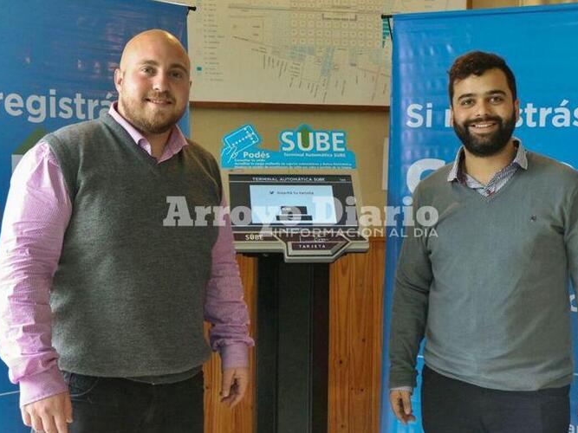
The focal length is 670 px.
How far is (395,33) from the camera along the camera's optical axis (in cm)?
256

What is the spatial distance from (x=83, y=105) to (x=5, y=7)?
37 cm

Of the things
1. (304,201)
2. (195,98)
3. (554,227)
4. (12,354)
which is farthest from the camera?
(195,98)

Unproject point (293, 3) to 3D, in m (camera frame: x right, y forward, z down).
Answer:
(0.02, 3.16, -1.01)

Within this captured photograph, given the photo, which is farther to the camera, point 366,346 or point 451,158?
point 366,346

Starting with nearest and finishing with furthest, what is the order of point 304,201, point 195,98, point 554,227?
point 554,227 → point 304,201 → point 195,98

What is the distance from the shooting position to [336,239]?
2148 mm

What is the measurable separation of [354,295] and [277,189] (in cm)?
115

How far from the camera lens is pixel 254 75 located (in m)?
3.18

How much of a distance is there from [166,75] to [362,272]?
6.01ft

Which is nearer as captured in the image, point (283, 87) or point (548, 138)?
point (548, 138)

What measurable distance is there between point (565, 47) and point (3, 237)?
1951 mm

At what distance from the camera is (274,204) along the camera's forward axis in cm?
224

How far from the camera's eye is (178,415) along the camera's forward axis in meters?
1.64

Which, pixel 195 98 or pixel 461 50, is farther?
pixel 195 98

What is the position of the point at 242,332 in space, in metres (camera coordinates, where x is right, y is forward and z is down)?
(-0.13, 1.84, 0.32)

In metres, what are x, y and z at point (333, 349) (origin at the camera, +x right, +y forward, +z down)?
(0.22, 3.25, 0.65)

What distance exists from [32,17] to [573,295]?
6.77ft

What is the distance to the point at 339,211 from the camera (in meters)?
2.24

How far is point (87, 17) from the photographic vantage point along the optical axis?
2249 millimetres

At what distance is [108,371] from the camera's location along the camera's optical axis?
1.51m

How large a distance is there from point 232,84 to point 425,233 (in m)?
1.60

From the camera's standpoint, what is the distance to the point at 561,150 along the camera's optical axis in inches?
93.8
